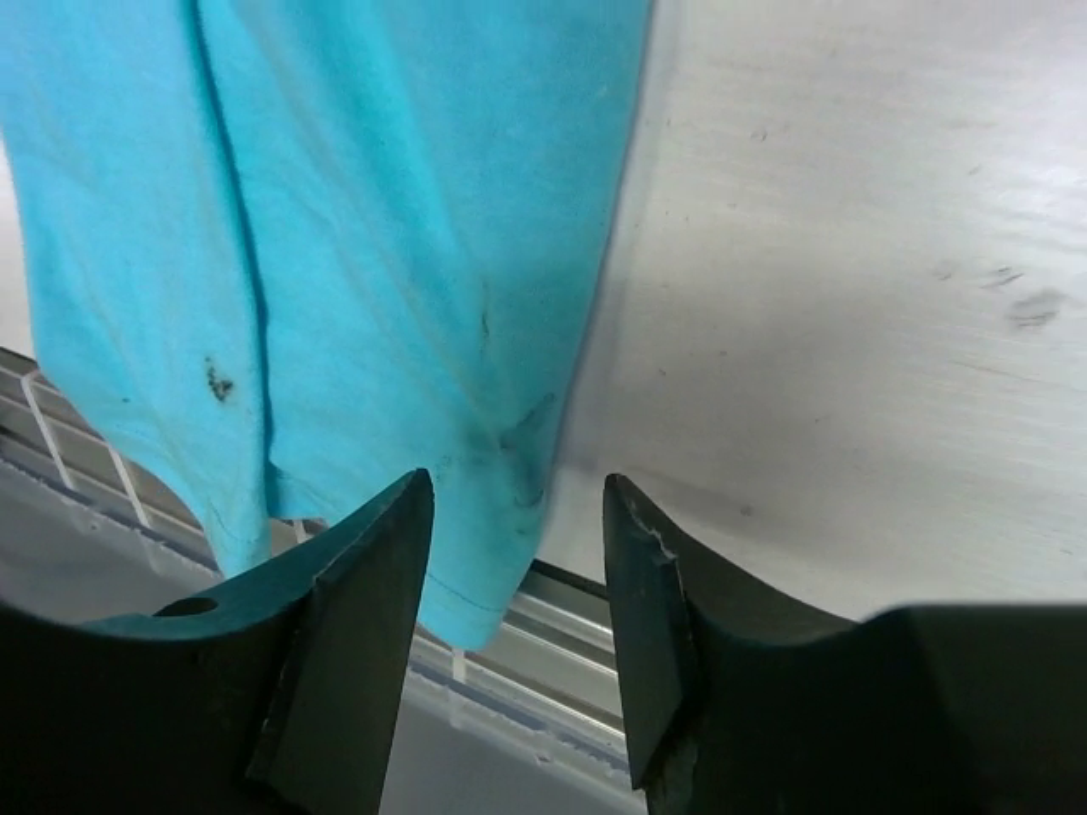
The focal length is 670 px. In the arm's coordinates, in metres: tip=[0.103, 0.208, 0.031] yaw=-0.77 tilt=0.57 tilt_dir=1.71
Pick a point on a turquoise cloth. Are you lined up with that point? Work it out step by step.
Turquoise cloth: pixel (315, 221)
Spot straight below the gripper: (546, 457)
Offset right in the image ~ -0.059 m
Offset up in the image ~ 0.050 m
Image right, in the arm's axes = (cos(yaw), sin(yaw)) = (cos(-0.77), sin(-0.77)) = (0.718, -0.696)
Image up, in the arm's axes = (-sin(yaw), cos(yaw)) = (0.696, 0.718)
Move = offset right * image right + offset up * image up = -0.059 * (0.718, -0.696) + 0.050 * (0.696, 0.718) = (-0.008, 0.077) m
Target = tip + move = (0.103, 0.208) + (-0.008, 0.077) = (0.095, 0.285) m
Distance to move = sqrt((-0.008)**2 + 0.077**2) = 0.077 m
Lined up (within 0.02 m)? 0.077 >= 0.02, so no
